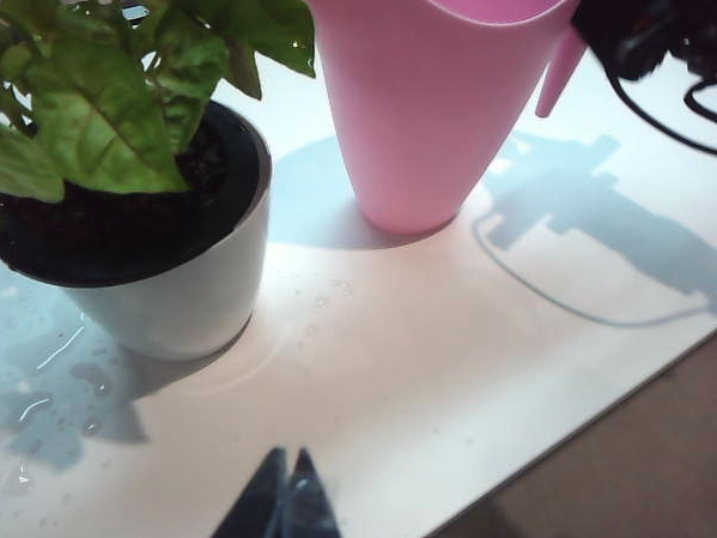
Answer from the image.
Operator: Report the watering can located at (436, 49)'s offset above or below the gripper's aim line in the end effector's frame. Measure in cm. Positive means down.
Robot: -3.9
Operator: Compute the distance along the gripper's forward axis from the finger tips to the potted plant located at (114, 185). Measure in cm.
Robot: 8.6
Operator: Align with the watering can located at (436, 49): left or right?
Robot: right
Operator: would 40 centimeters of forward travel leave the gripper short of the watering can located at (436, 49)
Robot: No.
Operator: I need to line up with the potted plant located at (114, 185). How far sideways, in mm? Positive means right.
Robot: -60
